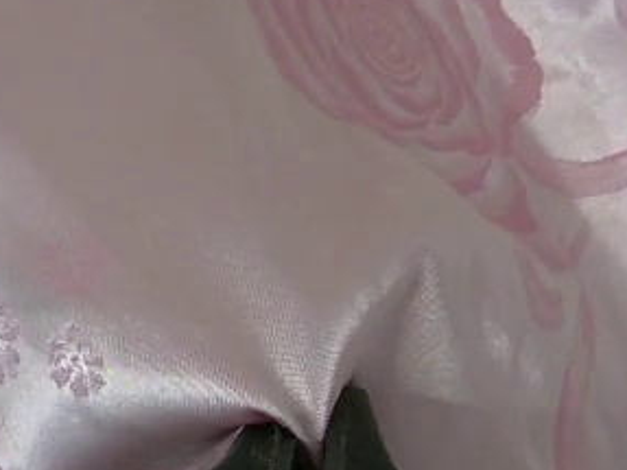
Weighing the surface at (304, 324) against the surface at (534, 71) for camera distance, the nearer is the surface at (304, 324).
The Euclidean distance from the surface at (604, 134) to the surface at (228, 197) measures 0.156 m.
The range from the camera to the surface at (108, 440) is 0.133 m.
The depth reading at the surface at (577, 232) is 0.260 m.
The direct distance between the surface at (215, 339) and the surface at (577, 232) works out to 0.160 m.
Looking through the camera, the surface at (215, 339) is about 0.133 m away.
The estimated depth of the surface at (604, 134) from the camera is 0.268 m.
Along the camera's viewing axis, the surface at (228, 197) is 0.156 m out.
